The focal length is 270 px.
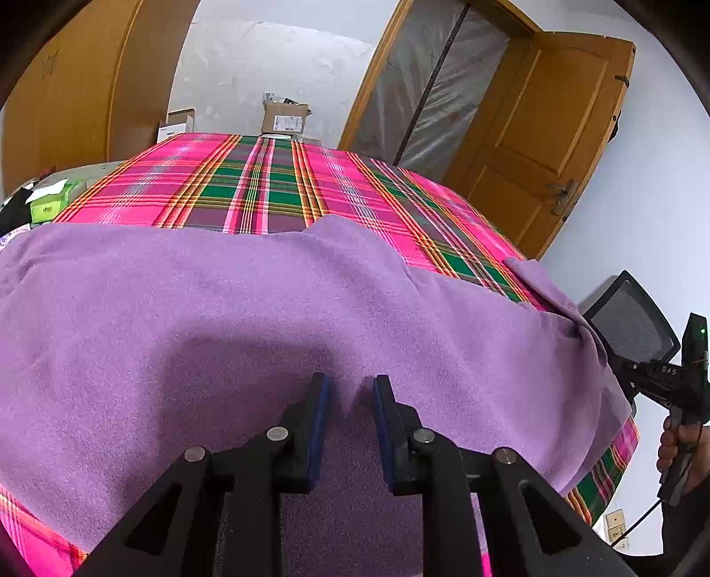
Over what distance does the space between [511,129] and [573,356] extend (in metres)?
1.522

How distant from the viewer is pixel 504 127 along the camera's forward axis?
44.65 inches

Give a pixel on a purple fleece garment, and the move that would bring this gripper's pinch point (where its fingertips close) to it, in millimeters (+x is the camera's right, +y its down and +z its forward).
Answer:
(221, 310), offset (-65, -34, -4)

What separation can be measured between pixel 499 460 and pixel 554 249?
1459 millimetres

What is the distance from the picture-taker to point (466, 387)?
0.450 ft

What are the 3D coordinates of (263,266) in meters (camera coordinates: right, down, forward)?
(-0.055, -0.027, 0.160)

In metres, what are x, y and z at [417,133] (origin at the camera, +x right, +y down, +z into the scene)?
(0.428, -1.154, 1.490)

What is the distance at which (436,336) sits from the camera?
155mm

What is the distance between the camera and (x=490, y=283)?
29.9 cm

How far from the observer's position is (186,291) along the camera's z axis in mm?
127

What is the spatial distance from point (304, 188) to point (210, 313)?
0.252 metres

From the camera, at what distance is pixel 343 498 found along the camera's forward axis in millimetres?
89

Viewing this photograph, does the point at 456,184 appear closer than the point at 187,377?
No

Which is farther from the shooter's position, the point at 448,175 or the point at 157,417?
the point at 448,175

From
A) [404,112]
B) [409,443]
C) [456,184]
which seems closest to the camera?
[409,443]

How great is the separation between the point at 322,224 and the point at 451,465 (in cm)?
19.0

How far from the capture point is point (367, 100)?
1.072 meters

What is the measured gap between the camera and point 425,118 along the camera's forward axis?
4.648 feet
